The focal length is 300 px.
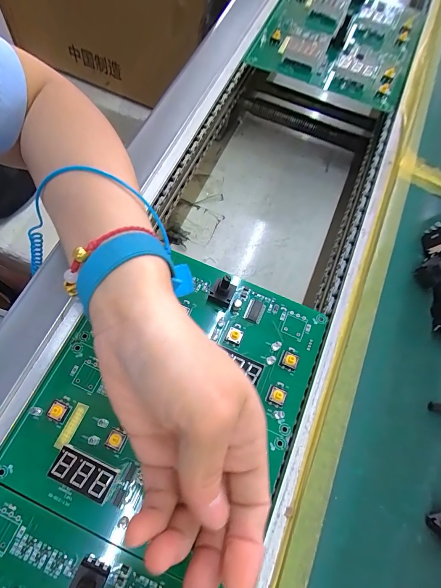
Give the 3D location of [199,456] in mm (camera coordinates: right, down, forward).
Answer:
(-9, 66, 110)

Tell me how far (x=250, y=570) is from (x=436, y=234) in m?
0.277

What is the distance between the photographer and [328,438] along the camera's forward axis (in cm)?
18.6

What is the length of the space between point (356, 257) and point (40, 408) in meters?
0.271

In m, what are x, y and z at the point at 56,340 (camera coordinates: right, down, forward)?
(-0.117, 0.035, 0.194)

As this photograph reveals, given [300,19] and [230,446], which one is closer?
[230,446]

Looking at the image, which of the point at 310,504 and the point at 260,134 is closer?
the point at 310,504

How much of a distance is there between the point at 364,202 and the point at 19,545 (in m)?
0.377

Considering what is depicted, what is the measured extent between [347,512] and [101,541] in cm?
14.9

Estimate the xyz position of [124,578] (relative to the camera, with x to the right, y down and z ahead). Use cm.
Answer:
(-5.5, 16.6, 14.1)

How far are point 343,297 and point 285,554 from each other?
182 mm

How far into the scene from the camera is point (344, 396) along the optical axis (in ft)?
0.666

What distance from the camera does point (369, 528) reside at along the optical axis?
0.565 feet

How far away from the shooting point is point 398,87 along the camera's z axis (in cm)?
39.6

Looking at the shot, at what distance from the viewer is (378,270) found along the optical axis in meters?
0.258

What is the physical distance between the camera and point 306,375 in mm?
222

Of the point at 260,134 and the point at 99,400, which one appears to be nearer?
the point at 99,400

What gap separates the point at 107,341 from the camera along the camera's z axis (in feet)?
0.431

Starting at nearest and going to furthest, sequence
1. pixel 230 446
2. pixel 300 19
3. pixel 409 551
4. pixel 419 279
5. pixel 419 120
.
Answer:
pixel 230 446 < pixel 409 551 < pixel 419 279 < pixel 419 120 < pixel 300 19

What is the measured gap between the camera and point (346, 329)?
0.236m

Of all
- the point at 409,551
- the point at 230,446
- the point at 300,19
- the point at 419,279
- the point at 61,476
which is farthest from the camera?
the point at 300,19

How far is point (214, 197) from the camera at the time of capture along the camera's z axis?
42.8cm

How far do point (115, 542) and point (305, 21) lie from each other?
572 millimetres
